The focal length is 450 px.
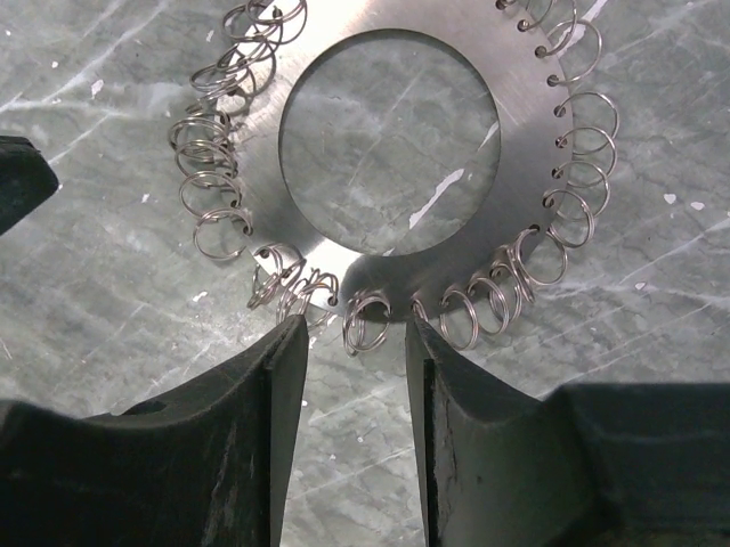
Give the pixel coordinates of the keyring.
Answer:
[399,276]

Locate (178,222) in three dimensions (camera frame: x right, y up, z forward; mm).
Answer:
(-82, 20, 187)

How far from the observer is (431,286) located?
7.15 inches

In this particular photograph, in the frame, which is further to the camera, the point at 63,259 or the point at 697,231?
the point at 63,259

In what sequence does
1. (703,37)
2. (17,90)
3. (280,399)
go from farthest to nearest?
1. (17,90)
2. (703,37)
3. (280,399)

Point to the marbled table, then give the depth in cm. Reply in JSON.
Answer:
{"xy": [103, 296], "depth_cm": 19.4}

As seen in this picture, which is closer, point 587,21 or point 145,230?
point 587,21

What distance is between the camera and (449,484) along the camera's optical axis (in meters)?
0.069

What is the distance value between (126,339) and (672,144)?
0.777ft

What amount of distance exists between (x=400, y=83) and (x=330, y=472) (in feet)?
0.540

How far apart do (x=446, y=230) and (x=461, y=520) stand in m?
0.123

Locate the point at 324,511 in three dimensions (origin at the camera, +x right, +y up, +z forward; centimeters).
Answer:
(-2.2, -10.7, 19.7)

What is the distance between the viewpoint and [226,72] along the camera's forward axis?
0.178 meters

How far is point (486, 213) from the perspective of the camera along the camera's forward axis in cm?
17.5

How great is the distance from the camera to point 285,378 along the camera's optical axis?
108mm

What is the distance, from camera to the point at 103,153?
0.610 ft

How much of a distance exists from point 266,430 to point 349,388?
10.3cm

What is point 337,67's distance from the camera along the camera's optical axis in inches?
6.88

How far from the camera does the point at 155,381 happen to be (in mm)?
196
